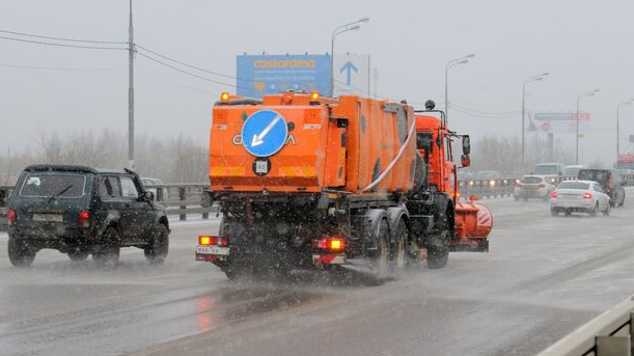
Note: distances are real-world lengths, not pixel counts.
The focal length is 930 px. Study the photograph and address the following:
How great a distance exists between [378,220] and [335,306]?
2593 mm

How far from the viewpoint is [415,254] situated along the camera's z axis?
15319 millimetres

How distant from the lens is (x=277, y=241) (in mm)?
13133

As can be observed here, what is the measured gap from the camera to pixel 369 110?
13358mm

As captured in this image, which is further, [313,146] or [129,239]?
[129,239]

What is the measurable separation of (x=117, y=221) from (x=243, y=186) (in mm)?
3369

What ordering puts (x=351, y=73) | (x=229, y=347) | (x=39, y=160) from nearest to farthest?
(x=229, y=347) < (x=39, y=160) < (x=351, y=73)

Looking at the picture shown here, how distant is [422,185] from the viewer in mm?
15736

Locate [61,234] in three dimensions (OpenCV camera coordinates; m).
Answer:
(-3.96, 0.87, 14.50)

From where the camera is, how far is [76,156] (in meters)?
61.7

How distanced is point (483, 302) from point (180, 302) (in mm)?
3731

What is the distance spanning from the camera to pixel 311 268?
13.5 metres

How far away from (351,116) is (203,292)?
3096 millimetres

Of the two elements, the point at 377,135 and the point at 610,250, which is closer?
the point at 377,135

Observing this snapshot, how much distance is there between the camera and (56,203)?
14614mm

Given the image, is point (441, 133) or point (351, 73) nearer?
point (441, 133)

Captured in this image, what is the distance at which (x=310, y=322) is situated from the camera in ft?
32.2

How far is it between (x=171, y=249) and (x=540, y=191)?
34677mm

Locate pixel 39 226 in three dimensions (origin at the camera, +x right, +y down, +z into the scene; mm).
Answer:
(-4332, 763, 14610)

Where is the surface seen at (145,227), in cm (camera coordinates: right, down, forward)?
(-297, 86, 1617)

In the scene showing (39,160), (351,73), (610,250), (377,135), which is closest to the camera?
(377,135)

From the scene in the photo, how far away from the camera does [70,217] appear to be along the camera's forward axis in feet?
47.6

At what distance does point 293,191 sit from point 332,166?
2.09ft
